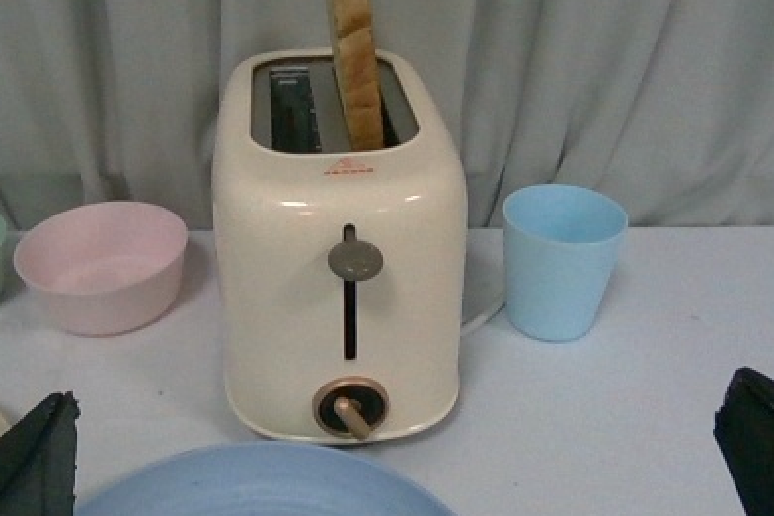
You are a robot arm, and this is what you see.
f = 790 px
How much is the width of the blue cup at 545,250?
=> 7 cm
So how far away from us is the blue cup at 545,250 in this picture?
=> 48 cm
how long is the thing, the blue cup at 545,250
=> 10 cm
